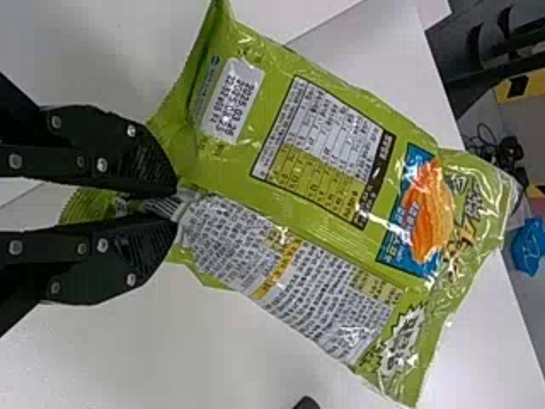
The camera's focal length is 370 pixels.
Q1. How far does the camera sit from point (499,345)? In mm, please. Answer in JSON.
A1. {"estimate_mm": 565}

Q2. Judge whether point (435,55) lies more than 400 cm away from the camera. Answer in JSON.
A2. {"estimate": false}

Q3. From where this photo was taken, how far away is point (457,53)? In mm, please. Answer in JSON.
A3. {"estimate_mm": 1765}

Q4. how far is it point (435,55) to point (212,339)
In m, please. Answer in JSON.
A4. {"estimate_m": 1.749}

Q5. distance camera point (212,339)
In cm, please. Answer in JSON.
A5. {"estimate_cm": 35.8}

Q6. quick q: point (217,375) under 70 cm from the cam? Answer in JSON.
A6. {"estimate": true}

